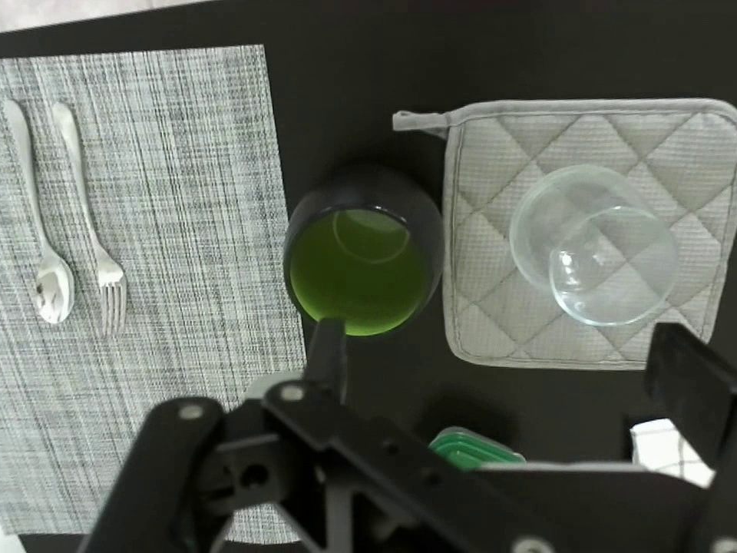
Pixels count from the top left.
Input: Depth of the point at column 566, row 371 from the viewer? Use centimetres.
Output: 45.6 centimetres
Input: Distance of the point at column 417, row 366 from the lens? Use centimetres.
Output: 46.9 centimetres
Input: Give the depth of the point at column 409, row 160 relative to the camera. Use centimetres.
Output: 40.5 centimetres
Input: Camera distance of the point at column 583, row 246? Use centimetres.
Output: 41.2 centimetres
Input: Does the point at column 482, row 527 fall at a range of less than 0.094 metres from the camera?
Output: Yes
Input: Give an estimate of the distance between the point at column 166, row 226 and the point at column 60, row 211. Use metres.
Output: 0.084 metres
